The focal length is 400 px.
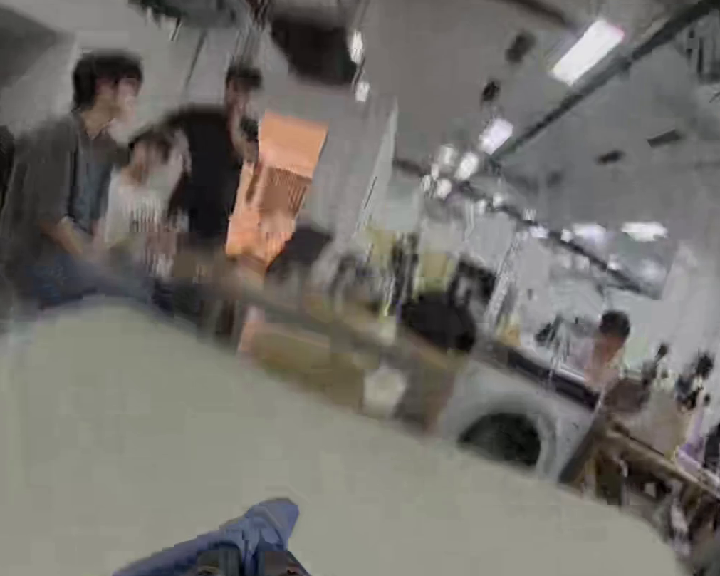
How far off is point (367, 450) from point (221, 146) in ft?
6.176

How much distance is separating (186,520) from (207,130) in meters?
2.156

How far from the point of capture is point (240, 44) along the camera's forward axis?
5263 millimetres

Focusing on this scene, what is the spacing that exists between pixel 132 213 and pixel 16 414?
1.443 m

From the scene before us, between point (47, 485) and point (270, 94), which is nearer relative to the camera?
point (47, 485)

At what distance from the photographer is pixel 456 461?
1.052 meters

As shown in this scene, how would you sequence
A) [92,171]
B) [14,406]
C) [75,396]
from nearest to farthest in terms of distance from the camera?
[14,406], [75,396], [92,171]

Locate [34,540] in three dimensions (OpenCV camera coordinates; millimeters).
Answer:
(-328, 257, 264)

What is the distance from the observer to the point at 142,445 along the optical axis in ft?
1.688

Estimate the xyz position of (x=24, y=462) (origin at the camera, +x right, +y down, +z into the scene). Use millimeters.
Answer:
(-416, 210, 351)

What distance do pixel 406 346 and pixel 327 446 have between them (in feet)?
1.822

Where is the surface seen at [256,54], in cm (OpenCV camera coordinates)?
(-129.0, -356.7, 543.9)

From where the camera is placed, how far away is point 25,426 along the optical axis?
1.335ft

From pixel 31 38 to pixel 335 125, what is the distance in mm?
4324

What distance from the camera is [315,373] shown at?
167.0 cm

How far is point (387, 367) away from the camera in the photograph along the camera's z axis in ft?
3.880

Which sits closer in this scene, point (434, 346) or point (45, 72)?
point (434, 346)

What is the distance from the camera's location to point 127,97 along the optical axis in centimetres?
115.7

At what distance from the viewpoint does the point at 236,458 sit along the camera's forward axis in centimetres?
61.0

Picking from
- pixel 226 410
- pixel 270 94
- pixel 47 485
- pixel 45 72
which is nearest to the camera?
pixel 47 485

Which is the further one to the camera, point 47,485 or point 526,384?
point 526,384

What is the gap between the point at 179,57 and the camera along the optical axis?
5.069 meters

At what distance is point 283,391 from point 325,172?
5519 mm
